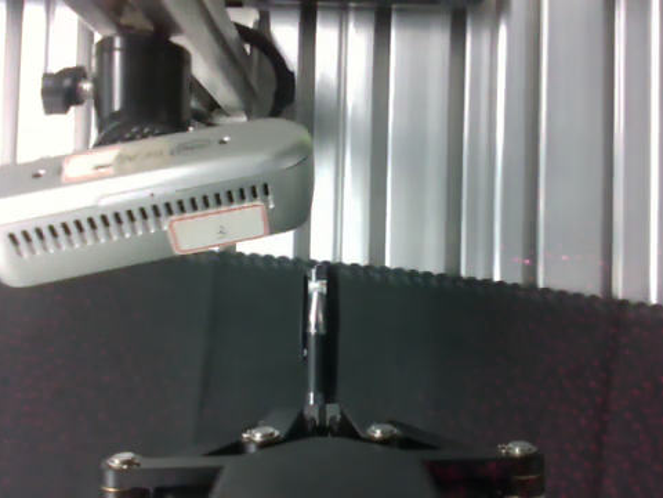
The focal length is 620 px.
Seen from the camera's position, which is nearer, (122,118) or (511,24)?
(122,118)

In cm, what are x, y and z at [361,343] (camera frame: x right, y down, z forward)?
(1.6, 4.9, 32.6)

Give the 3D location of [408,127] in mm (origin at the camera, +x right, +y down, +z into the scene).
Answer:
(41, -64, 329)

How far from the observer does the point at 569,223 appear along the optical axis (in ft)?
1.064

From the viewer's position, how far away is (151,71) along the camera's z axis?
17.9cm

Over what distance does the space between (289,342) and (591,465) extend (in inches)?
6.53

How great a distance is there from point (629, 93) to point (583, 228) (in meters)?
0.074

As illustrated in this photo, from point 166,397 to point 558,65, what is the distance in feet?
0.881

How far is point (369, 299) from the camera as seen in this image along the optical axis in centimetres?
32.7

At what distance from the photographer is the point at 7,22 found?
13.31 inches

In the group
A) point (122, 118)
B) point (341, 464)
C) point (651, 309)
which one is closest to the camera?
point (341, 464)

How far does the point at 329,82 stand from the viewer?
1.086ft

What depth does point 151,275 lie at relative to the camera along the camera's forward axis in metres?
0.331

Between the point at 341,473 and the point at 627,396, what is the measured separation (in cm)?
26.5

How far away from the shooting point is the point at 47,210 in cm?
14.4

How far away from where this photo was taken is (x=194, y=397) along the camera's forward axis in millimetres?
328

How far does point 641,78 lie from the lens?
12.76 inches

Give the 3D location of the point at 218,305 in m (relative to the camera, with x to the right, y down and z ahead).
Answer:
(-0.059, 0.029, 0.329)

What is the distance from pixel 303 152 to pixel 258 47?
16.2 cm

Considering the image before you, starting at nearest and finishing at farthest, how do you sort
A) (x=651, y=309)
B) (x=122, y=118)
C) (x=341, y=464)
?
(x=341, y=464) → (x=122, y=118) → (x=651, y=309)

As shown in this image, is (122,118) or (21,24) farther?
(21,24)

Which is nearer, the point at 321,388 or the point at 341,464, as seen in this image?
the point at 341,464

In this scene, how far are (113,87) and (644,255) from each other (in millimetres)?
271
